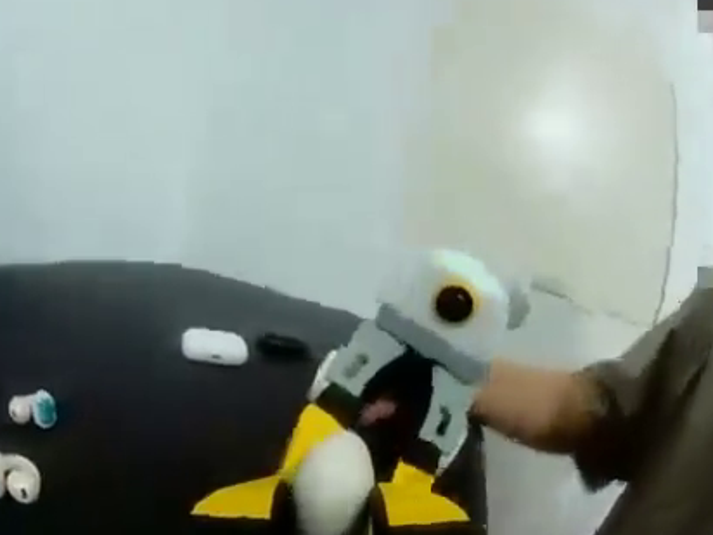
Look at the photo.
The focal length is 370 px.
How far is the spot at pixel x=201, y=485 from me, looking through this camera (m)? 0.134 m
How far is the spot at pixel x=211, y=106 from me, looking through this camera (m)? 0.814 m
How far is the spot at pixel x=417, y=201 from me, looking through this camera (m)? 0.707 m
